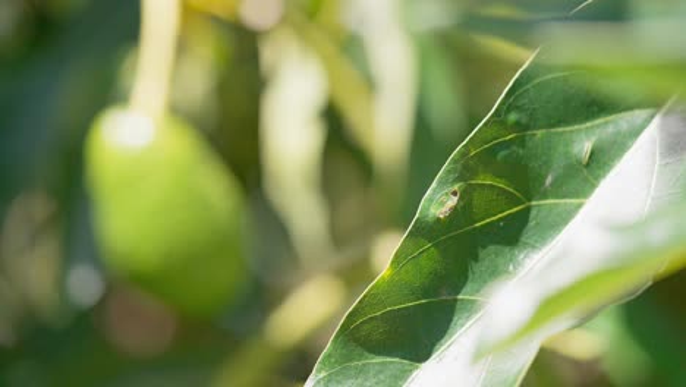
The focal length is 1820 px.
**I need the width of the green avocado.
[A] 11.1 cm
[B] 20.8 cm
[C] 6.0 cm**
[C] 6.0 cm

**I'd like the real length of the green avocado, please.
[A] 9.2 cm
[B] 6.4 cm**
[A] 9.2 cm

